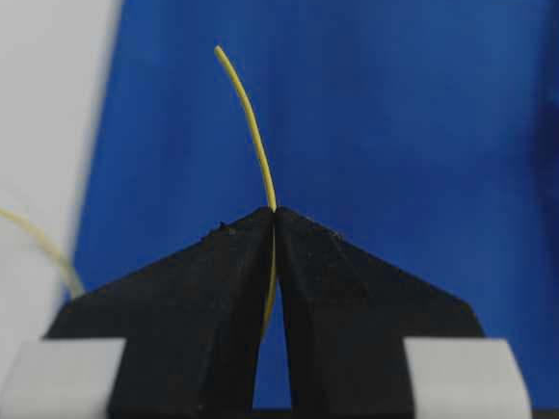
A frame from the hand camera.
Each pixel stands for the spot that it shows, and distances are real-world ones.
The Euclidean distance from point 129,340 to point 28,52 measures 27.6 cm.
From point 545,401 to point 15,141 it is 33.9 cm.
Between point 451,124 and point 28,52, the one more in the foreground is point 28,52.
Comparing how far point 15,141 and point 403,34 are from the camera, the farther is point 403,34.
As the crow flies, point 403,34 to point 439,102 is 4.9 cm.
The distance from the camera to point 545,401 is 37.9 cm.
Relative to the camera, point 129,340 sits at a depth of 7.0 cm.
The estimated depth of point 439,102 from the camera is 38.7 cm.
